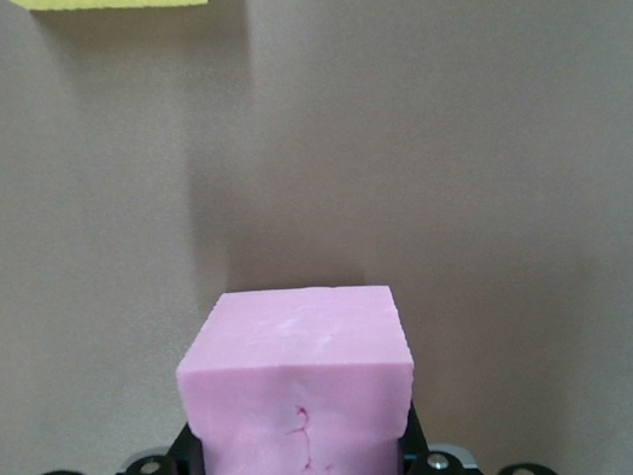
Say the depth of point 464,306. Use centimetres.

Maybe 18.5 centimetres.

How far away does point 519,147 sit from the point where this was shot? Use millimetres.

Roughly 175 millimetres.

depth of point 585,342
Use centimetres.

It's roughly 19.1 centimetres from the lens.

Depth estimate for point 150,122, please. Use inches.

I'd say 6.7 inches.

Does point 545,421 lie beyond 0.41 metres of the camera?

Nope

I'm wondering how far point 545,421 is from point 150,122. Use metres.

The distance is about 0.202 metres.

